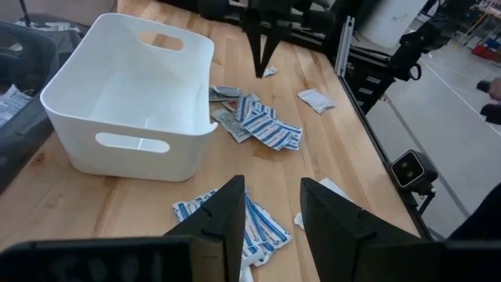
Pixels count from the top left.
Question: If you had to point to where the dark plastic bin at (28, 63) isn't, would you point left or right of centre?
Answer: Right.

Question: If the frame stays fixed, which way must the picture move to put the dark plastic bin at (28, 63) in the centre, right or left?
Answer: Right.

